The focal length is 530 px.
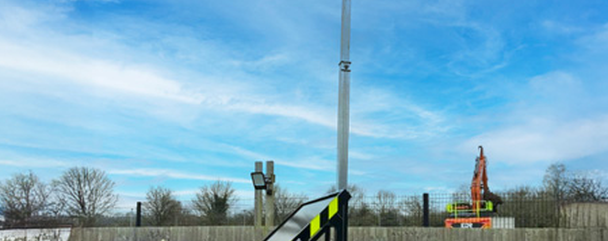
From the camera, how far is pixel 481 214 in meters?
15.2

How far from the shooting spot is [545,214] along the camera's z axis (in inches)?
490

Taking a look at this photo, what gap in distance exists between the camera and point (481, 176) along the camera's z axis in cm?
1970

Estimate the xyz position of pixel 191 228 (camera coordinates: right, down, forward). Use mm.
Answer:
(-2723, 2573, 12288)

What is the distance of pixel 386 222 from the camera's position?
14.1 m

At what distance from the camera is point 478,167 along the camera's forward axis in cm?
2001

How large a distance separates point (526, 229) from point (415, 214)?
3446 mm

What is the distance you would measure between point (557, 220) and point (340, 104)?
901 centimetres

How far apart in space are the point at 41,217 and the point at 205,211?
19.9ft

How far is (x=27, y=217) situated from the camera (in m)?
17.5

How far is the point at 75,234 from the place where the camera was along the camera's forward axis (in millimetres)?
14289

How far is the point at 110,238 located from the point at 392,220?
24.1 ft

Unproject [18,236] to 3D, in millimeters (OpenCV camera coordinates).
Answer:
(-8813, 3567, 15008)

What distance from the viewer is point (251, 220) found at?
16.2 m

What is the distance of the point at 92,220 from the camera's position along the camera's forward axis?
17232mm

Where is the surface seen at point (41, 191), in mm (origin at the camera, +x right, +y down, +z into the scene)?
(-11674, 3151, 21880)

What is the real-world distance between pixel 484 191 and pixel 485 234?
8.80 metres

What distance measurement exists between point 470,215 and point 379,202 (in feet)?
7.32

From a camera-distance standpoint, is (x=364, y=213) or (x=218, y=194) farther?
(x=218, y=194)
